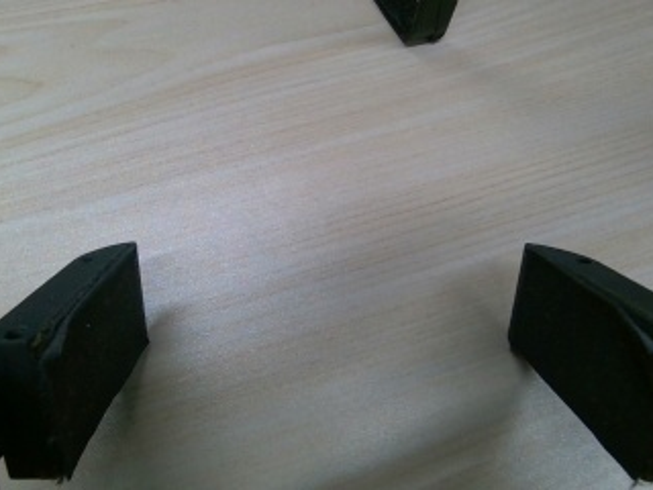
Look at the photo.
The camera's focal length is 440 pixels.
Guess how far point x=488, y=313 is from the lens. about 5.2 inches
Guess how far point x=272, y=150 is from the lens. about 6.1 inches
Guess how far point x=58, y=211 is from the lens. about 5.3 inches
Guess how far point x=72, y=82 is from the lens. about 6.3 inches
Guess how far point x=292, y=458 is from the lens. about 4.3 inches
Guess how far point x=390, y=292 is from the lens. about 5.3 inches
